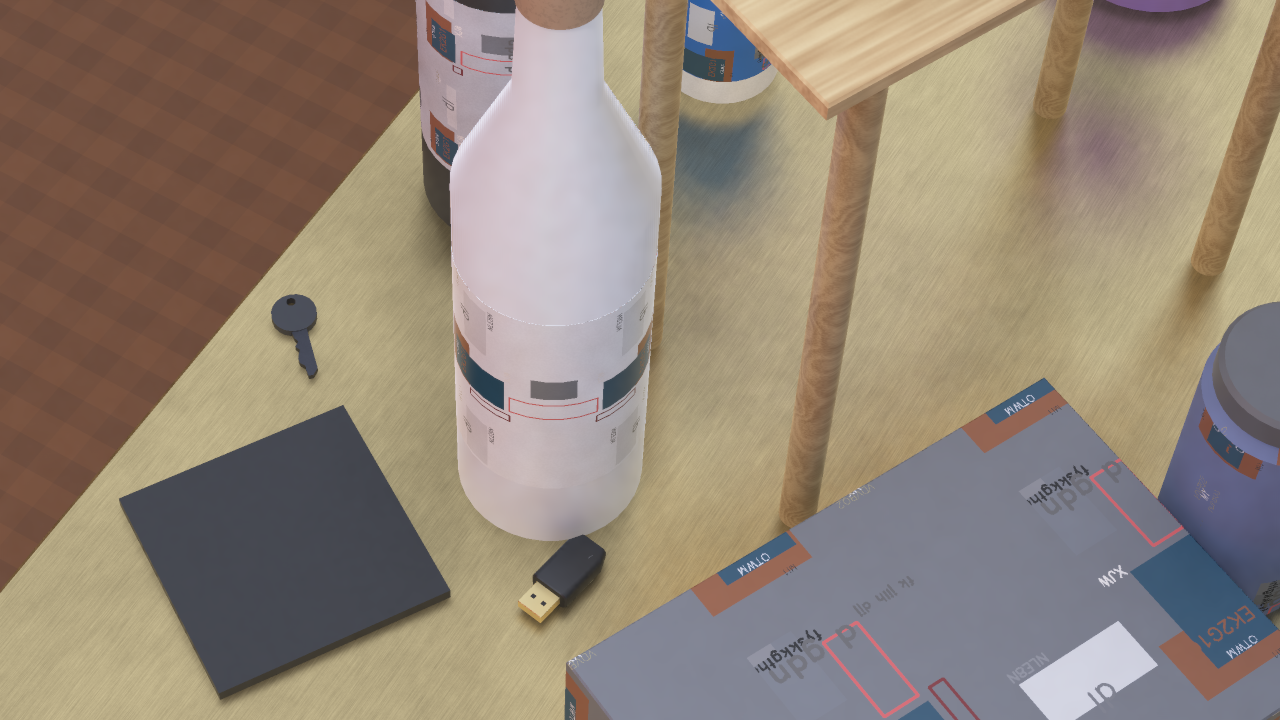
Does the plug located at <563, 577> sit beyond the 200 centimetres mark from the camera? no
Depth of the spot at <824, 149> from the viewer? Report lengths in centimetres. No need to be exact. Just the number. 126
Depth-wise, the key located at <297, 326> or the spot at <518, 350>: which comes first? spot at <518, 350>
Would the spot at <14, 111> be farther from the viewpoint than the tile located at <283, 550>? yes
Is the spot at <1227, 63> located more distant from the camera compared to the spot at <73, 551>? yes
